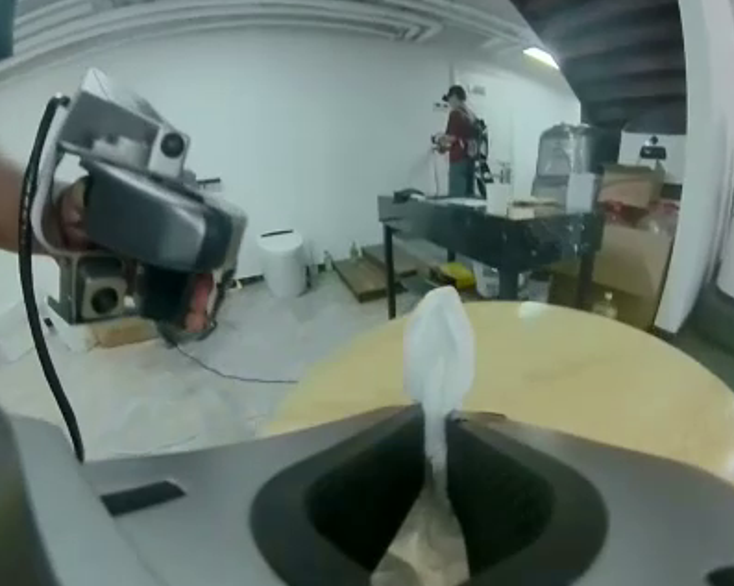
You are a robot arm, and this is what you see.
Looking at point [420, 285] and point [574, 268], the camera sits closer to point [574, 268].
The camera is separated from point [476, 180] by 249cm.
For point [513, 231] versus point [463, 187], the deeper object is point [463, 187].
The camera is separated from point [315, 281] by 283cm.
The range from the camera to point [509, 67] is 279cm.
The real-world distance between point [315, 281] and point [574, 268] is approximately 230cm.
